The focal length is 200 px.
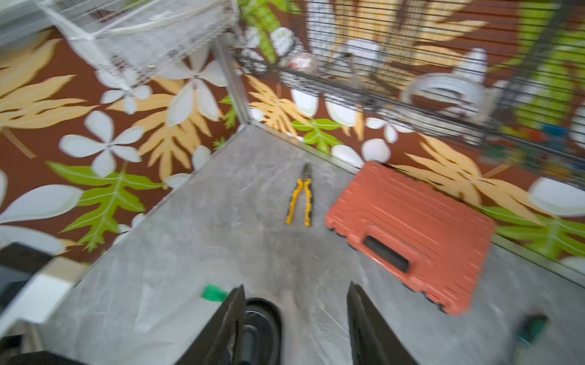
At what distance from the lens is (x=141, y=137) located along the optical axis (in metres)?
0.527

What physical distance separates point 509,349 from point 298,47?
62.3 cm

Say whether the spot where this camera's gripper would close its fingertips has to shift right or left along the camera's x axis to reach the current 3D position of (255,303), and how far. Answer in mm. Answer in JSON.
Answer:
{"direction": "left", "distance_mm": 44}

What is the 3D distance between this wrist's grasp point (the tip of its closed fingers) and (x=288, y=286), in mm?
363

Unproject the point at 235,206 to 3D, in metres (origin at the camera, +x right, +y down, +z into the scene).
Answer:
(-0.149, 0.062, 0.549)

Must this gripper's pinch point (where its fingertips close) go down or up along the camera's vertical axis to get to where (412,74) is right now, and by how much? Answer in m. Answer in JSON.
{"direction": "up", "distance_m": 0.214}

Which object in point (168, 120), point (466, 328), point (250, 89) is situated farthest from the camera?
point (250, 89)

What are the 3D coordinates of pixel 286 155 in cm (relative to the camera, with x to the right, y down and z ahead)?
(-1.5, -7.6, 62.3)

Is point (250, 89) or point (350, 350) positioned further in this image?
point (250, 89)

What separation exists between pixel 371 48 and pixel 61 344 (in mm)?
816

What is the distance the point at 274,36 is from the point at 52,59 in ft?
1.337

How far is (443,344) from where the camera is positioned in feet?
1.127

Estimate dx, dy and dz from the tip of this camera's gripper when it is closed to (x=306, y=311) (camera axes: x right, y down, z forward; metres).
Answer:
(0.028, 0.183, 0.302)

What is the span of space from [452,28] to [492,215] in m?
0.355

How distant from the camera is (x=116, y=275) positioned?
49.2 cm

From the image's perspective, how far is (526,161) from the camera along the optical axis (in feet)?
0.660

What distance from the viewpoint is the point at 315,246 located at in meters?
0.462

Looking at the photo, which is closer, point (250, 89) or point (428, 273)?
point (428, 273)

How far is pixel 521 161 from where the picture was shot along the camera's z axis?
0.203 metres

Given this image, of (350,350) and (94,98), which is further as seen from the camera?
(94,98)

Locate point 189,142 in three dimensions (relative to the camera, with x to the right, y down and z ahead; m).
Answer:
(-0.317, -0.116, 0.643)

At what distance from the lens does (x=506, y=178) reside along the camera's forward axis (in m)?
0.356

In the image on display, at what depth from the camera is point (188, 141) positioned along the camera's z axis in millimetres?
637

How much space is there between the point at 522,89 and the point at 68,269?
1.651 ft

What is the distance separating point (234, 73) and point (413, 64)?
0.501 metres

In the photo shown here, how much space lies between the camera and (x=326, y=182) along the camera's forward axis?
0.550 meters

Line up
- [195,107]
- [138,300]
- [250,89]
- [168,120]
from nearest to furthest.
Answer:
[138,300] < [168,120] < [195,107] < [250,89]
